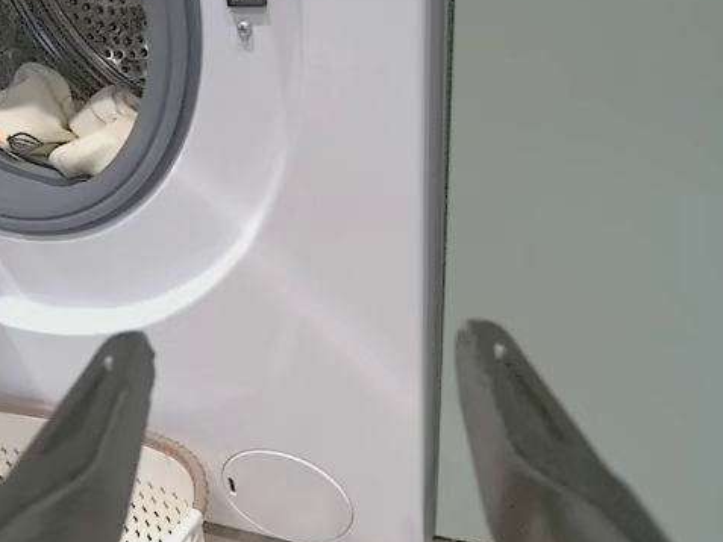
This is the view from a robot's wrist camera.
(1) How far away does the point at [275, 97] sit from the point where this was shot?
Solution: ~15.9 inches
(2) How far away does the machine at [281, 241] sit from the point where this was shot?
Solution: ~17.2 inches
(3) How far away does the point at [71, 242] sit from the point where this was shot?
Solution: ~20.0 inches
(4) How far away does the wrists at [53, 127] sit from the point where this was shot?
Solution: ~22.2 inches
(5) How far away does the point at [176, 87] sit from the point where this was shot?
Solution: ~16.3 inches
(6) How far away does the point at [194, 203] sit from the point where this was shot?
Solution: ~18.1 inches
